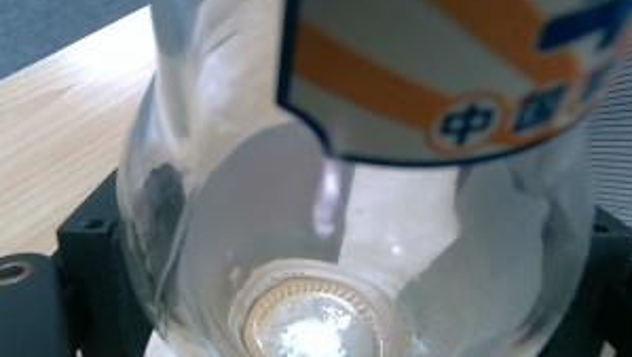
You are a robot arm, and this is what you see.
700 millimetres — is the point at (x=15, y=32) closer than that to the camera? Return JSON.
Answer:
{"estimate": false}
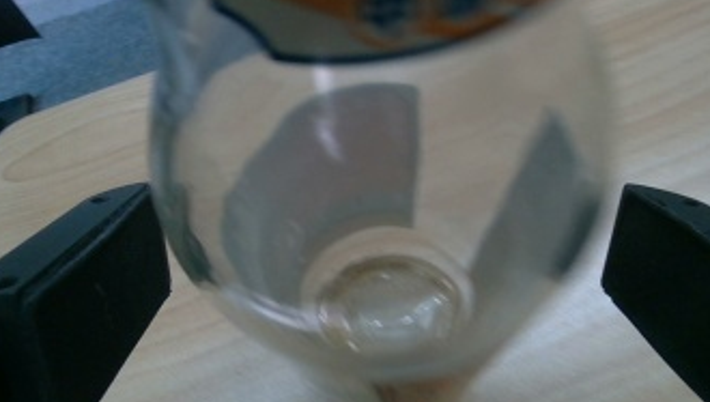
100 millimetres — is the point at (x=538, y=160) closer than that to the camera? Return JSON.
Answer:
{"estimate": false}
